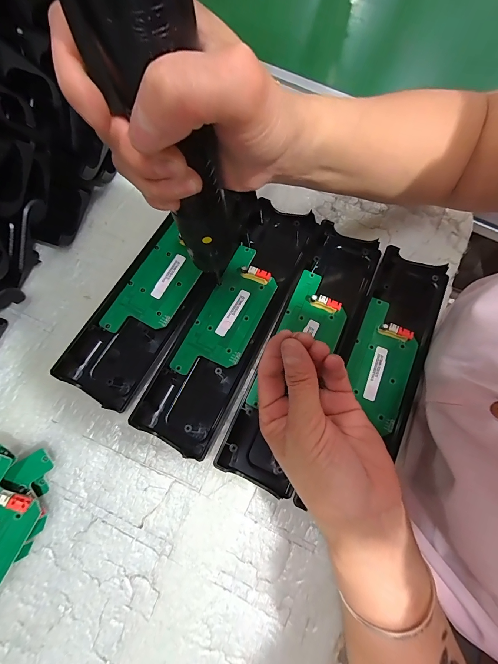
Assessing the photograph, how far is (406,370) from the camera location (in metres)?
0.261

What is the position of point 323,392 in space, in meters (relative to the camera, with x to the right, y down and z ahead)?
(0.052, 0.043, 0.205)

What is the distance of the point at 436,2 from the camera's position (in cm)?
61.7

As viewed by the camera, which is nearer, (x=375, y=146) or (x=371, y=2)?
(x=375, y=146)

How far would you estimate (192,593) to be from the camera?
0.733 ft

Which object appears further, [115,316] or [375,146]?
[115,316]

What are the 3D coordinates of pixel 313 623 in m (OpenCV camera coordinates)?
(0.049, 0.220, 0.221)

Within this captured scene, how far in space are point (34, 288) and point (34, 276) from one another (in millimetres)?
12

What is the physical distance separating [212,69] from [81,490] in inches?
11.42

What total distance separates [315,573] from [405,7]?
103.1cm

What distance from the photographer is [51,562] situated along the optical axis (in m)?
0.228

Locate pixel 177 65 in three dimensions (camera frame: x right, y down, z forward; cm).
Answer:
(-2.3, -8.8, 9.6)

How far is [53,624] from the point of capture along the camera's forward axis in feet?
0.710

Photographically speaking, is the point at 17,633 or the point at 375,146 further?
the point at 17,633

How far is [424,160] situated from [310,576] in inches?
12.83

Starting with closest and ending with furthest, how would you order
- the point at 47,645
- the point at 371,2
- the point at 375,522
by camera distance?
the point at 375,522 → the point at 47,645 → the point at 371,2

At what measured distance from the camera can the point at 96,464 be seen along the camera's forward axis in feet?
0.807

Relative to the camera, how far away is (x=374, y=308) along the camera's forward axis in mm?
277

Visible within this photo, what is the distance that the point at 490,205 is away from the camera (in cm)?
24.6

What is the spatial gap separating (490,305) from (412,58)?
0.886 m

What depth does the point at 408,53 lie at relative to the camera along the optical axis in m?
0.711

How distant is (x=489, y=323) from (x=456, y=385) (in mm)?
41

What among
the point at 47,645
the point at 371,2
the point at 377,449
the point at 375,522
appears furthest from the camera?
the point at 371,2
